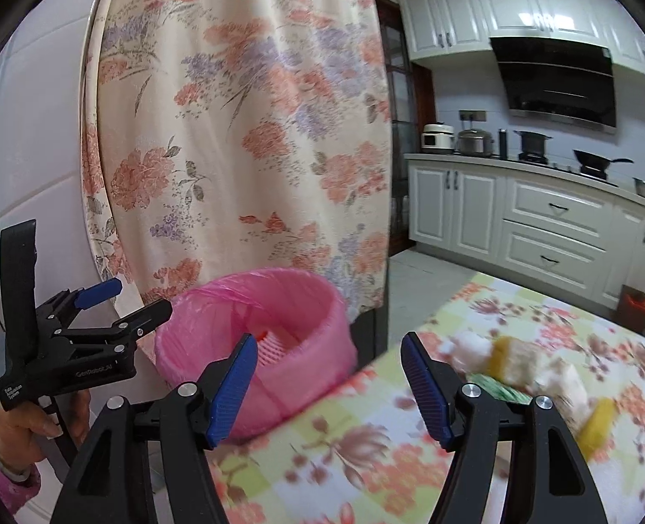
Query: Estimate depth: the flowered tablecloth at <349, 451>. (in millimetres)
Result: Depth: 199 millimetres.
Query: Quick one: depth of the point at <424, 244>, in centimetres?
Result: Depth: 201.4 centimetres.
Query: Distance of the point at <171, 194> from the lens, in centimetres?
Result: It's 35.5 centimetres away.
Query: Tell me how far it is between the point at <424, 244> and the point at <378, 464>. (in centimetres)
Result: approx 201.2 centimetres
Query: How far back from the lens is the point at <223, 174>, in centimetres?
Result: Approximately 42.7 centimetres.
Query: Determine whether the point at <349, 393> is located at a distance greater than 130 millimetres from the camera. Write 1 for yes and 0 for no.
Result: 1
